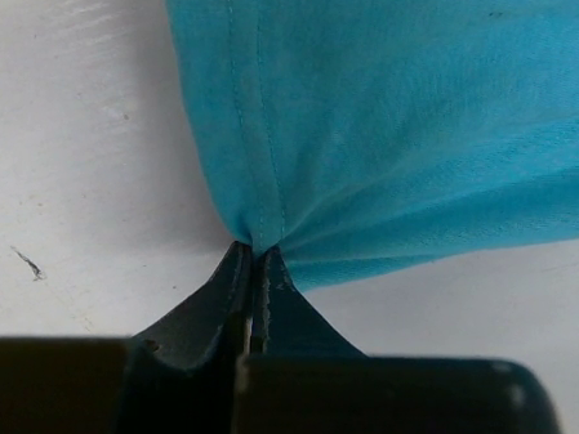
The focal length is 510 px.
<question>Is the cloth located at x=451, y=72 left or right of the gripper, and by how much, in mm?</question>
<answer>Roughly 47 mm to the right.</answer>
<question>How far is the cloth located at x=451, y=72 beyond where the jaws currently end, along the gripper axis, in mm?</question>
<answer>18 mm in the pointing direction.</answer>
